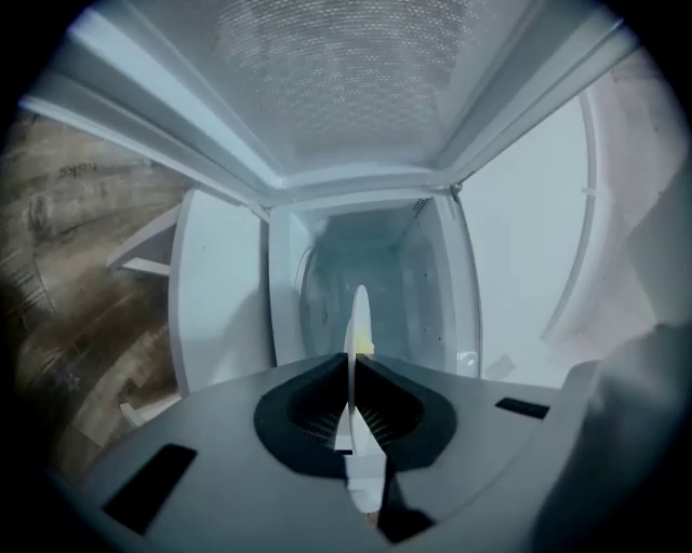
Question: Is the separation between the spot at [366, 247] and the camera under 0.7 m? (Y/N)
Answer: Y

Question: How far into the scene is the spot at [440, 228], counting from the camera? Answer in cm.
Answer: 16.8 cm

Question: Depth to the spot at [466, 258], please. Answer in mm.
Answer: 155 mm

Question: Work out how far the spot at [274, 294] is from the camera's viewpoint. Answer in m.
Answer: 0.180 m

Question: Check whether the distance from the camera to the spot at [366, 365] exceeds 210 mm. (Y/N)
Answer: N

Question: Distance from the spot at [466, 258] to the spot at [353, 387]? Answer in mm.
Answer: 167 mm

